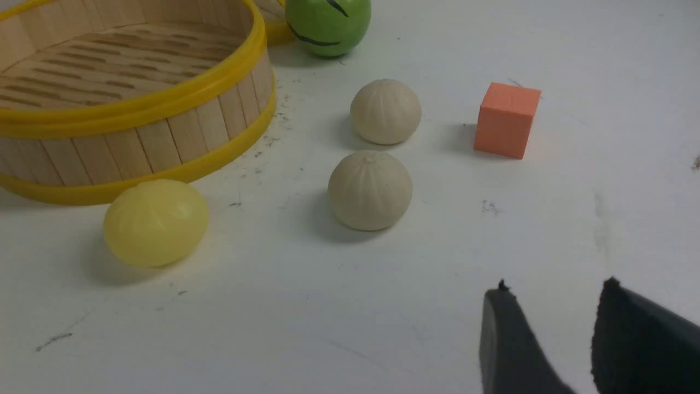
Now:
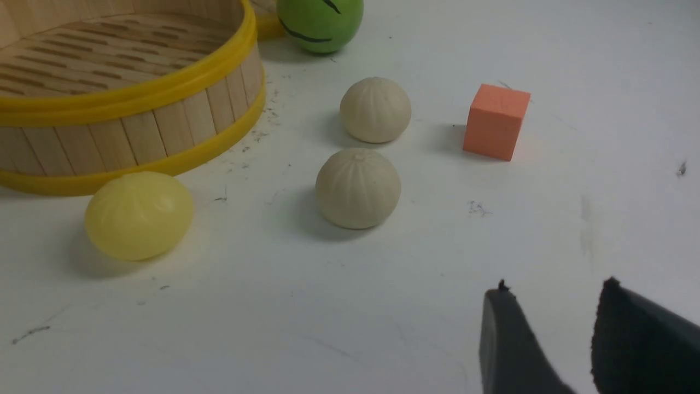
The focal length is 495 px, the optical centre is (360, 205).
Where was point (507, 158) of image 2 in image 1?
[519, 157]
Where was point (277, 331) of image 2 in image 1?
[293, 334]
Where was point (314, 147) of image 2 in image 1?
[326, 150]
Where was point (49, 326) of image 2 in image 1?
[71, 333]
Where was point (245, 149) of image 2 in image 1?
[257, 154]
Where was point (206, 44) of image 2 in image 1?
[217, 51]
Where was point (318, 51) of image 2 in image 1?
[327, 54]
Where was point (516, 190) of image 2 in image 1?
[528, 188]
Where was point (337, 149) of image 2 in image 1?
[348, 151]
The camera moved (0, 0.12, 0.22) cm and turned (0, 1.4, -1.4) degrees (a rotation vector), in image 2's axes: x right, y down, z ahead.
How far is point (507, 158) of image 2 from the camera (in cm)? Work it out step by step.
In image 1: (519, 157)
Lens distortion: small
Corrected for the turn = (519, 157) rotated by (0, -1.4, 1.4) degrees = (507, 161)
Parallax in y = 161 - 158 = 3 px, too small to triangulate
Estimated depth ≈ 33.9 cm
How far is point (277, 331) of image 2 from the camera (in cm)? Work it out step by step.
In image 1: (293, 334)
Lens distortion: small
Corrected for the turn = (293, 334) rotated by (0, -1.4, 1.4) degrees = (277, 333)
Parallax in y = 333 - 331 = 2 px, too small to triangulate
Estimated depth ≈ 24.2 cm
